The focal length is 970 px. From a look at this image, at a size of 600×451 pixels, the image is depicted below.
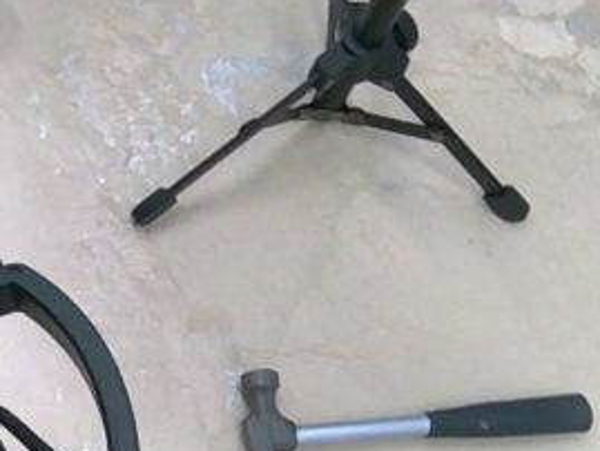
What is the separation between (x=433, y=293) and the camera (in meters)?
0.495

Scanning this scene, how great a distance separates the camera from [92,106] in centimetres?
48.5

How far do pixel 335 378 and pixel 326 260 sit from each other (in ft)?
0.194

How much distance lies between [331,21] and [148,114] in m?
0.099

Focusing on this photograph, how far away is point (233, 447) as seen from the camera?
1.449 feet

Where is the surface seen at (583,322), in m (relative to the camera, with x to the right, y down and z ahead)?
(0.136, 0.050, 0.510)

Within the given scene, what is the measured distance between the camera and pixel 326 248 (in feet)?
1.606

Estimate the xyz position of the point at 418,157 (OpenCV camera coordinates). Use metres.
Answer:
(0.057, -0.033, 0.521)

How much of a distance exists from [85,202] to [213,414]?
12.0cm

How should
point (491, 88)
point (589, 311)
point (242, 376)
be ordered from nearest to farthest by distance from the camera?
point (242, 376)
point (589, 311)
point (491, 88)

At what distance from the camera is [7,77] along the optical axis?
1.572 feet

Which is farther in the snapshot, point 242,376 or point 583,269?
point 583,269

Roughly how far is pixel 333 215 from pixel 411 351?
7.7cm

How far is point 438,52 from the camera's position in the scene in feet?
1.793

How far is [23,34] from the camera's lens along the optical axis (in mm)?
490

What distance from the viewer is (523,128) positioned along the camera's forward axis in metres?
0.542

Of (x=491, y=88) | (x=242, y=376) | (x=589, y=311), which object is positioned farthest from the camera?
(x=491, y=88)

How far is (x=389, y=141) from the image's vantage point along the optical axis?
1.706 ft

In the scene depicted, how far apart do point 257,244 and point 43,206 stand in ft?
0.347

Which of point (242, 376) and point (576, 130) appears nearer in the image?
point (242, 376)

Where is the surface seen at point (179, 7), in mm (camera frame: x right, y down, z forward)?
(-64, -112, 518)

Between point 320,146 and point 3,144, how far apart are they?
0.159 meters
